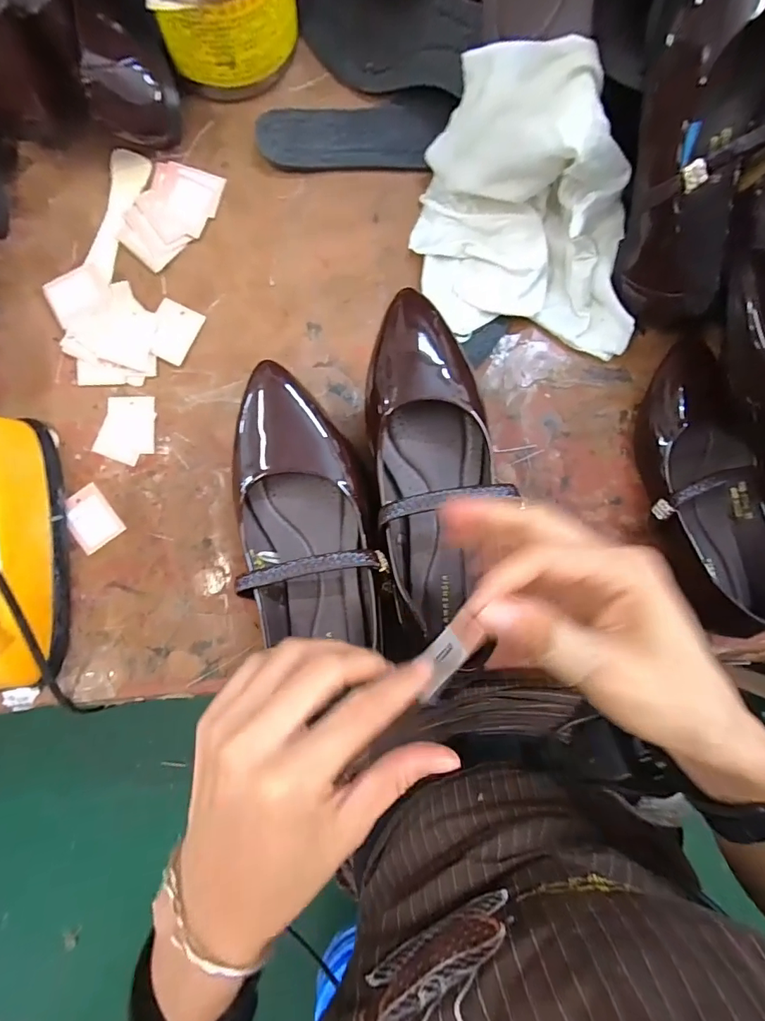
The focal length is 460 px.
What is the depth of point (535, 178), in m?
0.303
